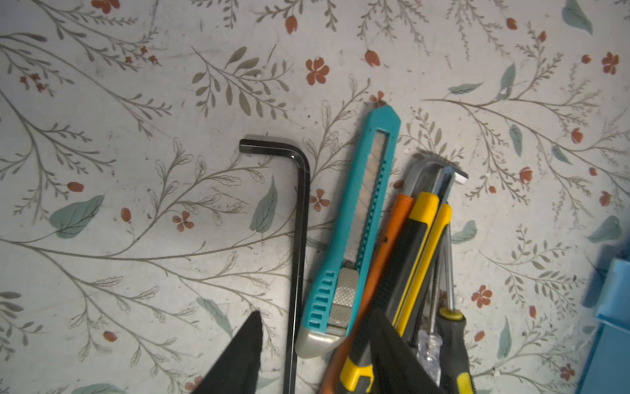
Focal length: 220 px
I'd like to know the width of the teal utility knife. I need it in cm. Roughly 2.8 centimeters
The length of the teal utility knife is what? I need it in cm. Roughly 15.5 centimeters
